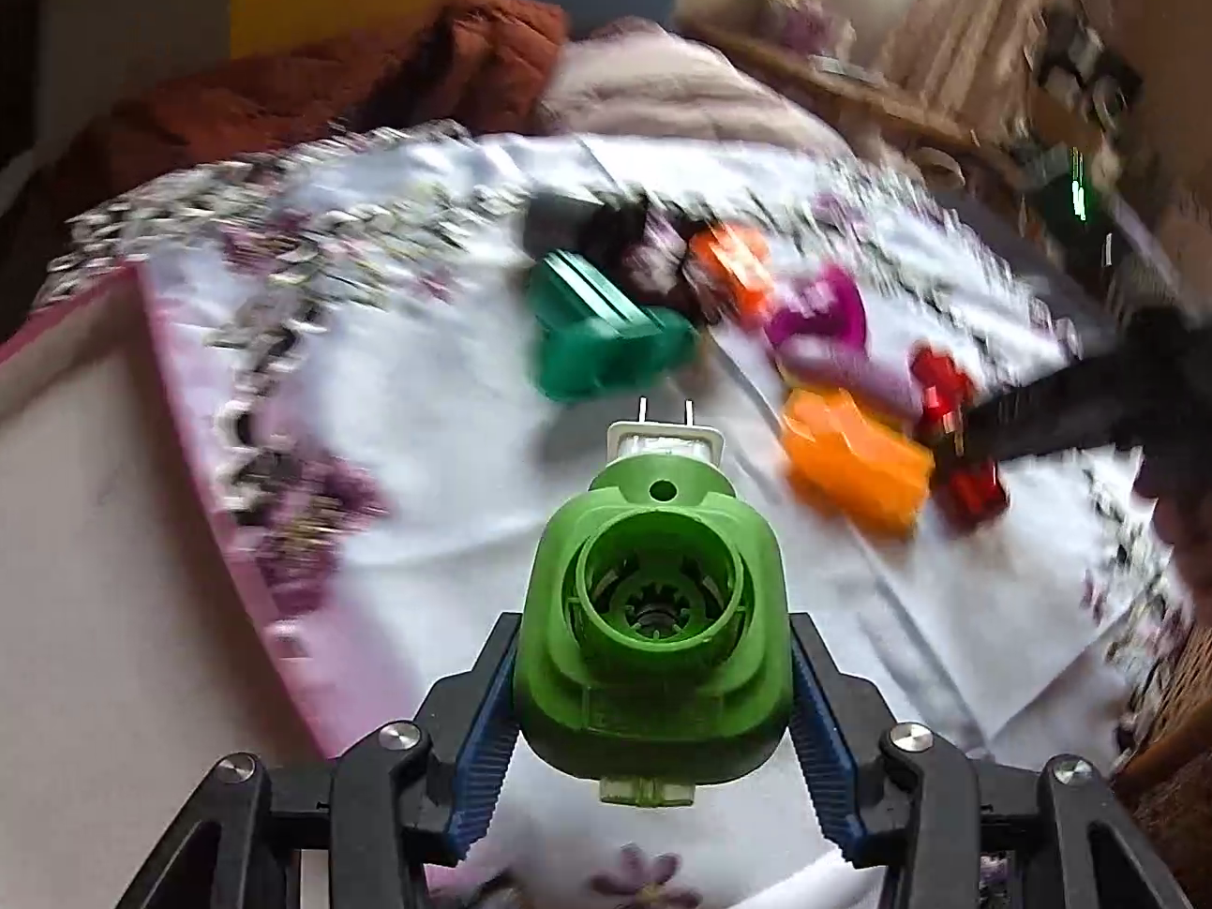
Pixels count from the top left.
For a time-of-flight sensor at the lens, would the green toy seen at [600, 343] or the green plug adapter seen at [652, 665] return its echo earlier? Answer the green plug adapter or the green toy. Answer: the green plug adapter
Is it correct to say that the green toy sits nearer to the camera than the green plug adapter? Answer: no
